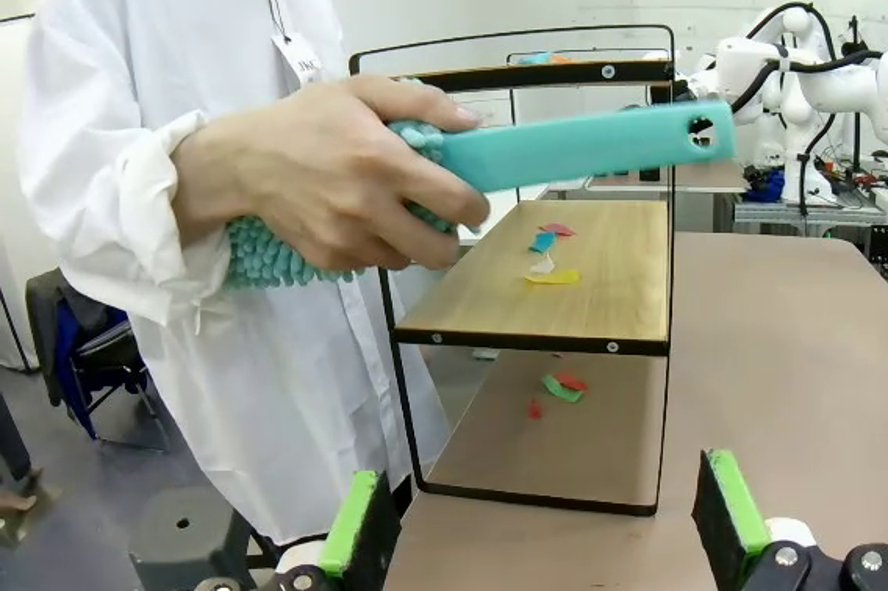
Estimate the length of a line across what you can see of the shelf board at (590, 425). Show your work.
Actual size ~ 20.4 cm
Edge pixels: (465, 413), (661, 433)
Size in the image = sqrt((661 - 465)**2 + (433 - 413)**2) = 197 px
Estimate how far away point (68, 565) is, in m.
1.264
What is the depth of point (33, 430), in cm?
192.6
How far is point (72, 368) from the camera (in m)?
1.709
